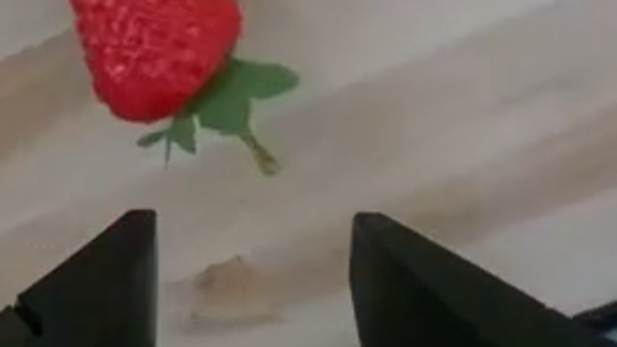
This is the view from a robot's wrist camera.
Operator: What's the range from the camera to the point at (143,45) in cm? Don't use digits.
Robot: fourteen centimetres
Operator: How far is the point at (545,338) from where the picture was taken in cm? Don't use digits.
Robot: seven centimetres
Operator: The point at (131,31) — depth in cm? Don't use digits.
Robot: fourteen centimetres
Operator: Any idea how far the point at (131,31) is from the point at (392,285) in cm? Don't use digits.
Robot: seven centimetres
Operator: How far is the point at (424,334) from me, looking through this camera in cm? Don't use digits.
Robot: eight centimetres
Operator: From where this photo was taken, how far away is the point at (392,285) in cm? Don't use digits.
Robot: nine centimetres
Operator: Along the viewing direction, how far away is the point at (527,229) in cm? Don't use digits.
Robot: twenty-four centimetres
